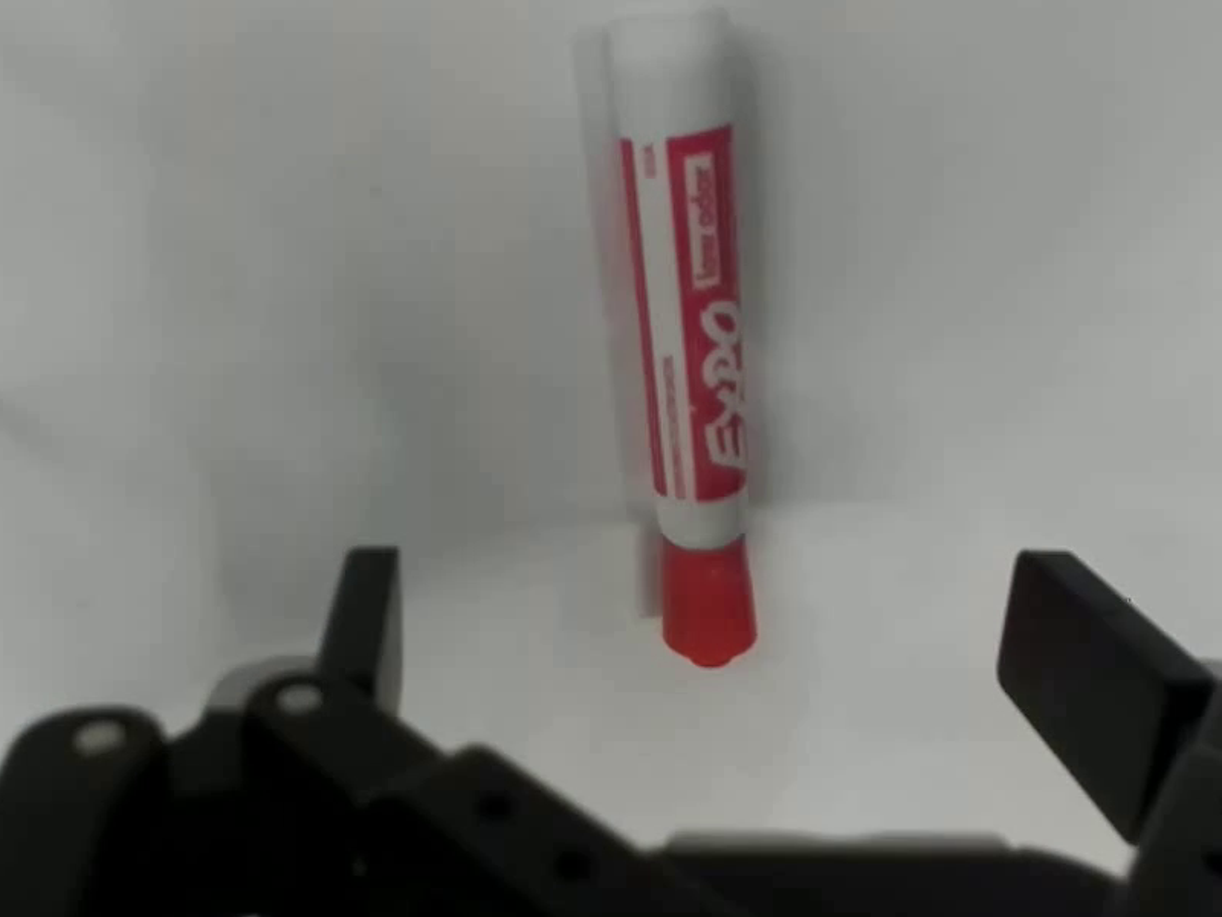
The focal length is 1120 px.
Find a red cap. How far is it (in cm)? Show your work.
Position in the image: (706, 576)
Edge pixels: (662, 604), (752, 602)
Span in pixels = sqrt((752 - 662)^2 + (604 - 602)^2) = 90 px
Actual span ≈ 1.8 cm
Depth = focal length * actual span / span in pixels = 1120 * 1.8 / 90 = 22.4 cm
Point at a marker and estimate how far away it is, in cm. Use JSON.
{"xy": [666, 49], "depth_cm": 18.9}
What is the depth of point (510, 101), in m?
0.20
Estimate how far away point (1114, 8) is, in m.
0.20
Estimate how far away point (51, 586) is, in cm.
23.1
